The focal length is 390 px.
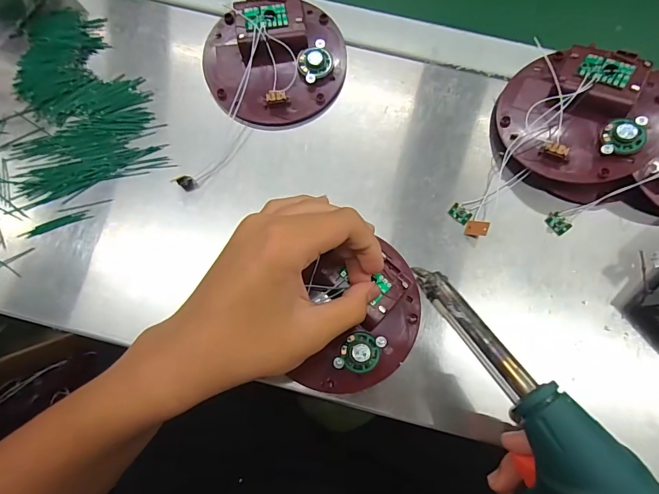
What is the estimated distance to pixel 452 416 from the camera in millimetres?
348

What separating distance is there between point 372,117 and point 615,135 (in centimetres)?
18.5

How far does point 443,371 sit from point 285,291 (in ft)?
0.720

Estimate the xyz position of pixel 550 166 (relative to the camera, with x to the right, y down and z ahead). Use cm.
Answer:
(17.5, -6.4, 30.2)

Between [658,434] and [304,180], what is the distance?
32.8cm

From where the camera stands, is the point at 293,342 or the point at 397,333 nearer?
the point at 293,342

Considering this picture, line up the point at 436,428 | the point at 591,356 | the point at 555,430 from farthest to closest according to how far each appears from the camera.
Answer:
the point at 436,428 → the point at 591,356 → the point at 555,430

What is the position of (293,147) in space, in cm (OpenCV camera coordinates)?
(-3.0, -8.4, 32.8)

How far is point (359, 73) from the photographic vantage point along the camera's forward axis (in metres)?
0.345

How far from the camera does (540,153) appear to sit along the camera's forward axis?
304mm

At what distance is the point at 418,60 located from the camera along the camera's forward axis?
1.139ft

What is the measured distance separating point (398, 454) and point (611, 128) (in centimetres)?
32.5

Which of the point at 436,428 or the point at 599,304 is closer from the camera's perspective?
the point at 599,304

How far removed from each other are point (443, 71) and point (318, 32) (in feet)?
0.380

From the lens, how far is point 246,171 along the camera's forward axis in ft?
1.066

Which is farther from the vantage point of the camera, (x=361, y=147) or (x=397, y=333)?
(x=361, y=147)

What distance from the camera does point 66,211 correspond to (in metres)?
0.317

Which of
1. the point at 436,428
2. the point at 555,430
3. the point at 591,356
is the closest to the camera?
the point at 555,430

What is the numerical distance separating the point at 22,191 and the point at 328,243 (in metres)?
0.276

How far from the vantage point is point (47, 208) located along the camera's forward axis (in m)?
0.321

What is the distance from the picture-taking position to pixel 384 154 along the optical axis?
324mm

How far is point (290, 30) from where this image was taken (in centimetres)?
32.7

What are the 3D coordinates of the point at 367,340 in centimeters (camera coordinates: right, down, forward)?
(2.8, 6.8, 27.7)
